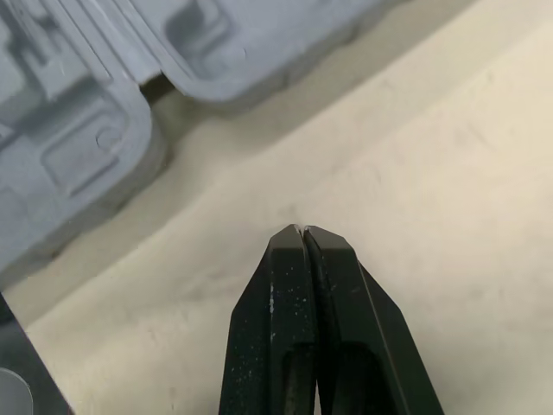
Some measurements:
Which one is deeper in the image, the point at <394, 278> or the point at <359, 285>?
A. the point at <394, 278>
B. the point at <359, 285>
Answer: A.
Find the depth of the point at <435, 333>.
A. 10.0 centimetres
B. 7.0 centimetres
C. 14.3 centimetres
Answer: A.
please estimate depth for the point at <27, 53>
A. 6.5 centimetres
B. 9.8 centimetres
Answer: B.
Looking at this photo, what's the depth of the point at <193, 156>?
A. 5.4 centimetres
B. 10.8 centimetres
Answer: B.
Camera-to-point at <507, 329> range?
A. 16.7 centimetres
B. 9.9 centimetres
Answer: B.
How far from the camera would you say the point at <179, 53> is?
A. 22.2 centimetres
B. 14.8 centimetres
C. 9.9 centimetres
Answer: C.
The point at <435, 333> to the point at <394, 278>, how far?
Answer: 2.0 centimetres.
